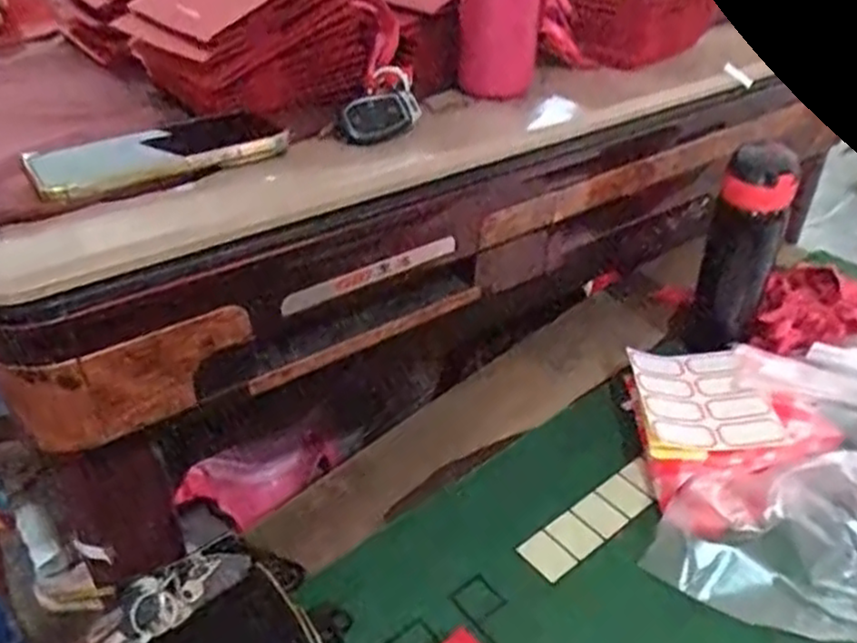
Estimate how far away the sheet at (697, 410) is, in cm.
65.4
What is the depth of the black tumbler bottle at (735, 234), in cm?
69.1
